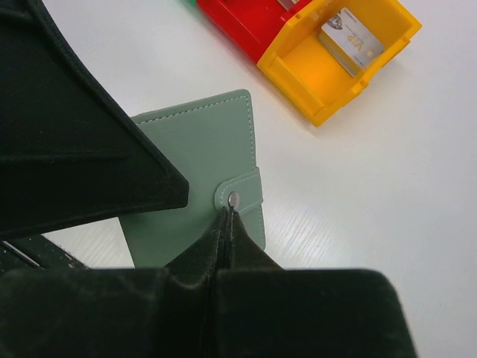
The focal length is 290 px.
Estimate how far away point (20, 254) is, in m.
0.355
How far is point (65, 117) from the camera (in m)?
0.096
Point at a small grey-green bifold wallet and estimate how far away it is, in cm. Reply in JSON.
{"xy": [206, 136], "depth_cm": 14.0}
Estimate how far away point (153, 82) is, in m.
0.405
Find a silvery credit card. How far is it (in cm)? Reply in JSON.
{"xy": [343, 27], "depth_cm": 41.9}
